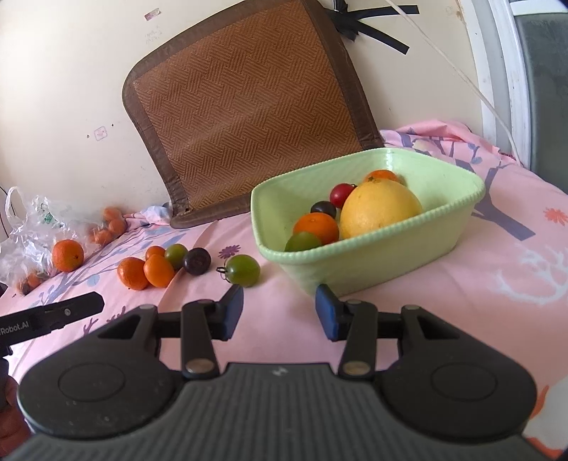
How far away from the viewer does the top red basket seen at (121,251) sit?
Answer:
not found
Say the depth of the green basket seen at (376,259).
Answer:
about 152 millimeters
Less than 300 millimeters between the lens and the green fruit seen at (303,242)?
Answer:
yes
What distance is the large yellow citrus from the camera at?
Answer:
about 164 millimeters
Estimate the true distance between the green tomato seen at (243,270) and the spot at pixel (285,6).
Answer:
about 397 millimeters
